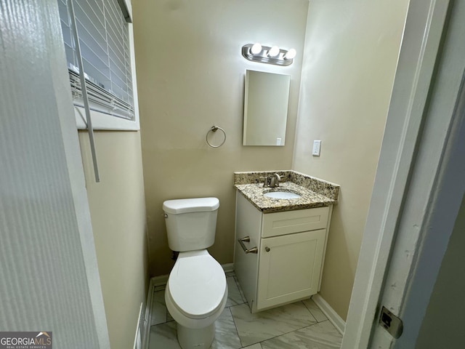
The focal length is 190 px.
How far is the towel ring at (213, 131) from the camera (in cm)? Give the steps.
Opposite edges: (215, 125), (215, 148)
Real span: about 18.6 cm
Span in the image = 148 - 125 = 23 px
Depth = focal length * real span / span in the image = 190 * 18.6 / 23 = 153.7 cm
